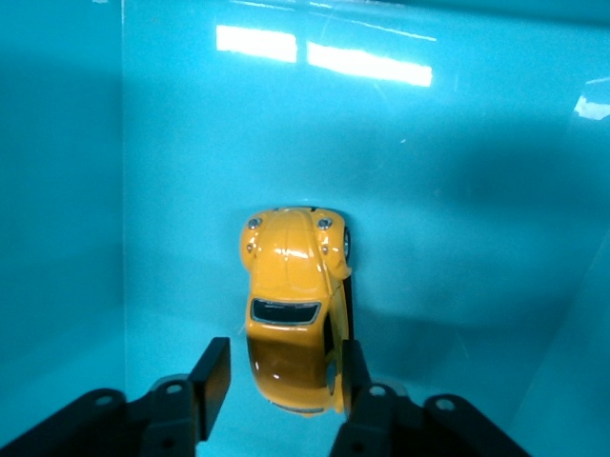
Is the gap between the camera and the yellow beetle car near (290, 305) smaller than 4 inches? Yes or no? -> no
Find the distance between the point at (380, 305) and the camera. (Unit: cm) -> 18.1 centimetres
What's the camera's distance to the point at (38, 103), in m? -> 0.143 metres
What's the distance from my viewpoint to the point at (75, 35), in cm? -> 15.0 centimetres
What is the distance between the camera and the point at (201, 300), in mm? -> 209 millimetres
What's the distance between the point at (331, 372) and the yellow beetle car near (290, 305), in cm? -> 3.6 centimetres
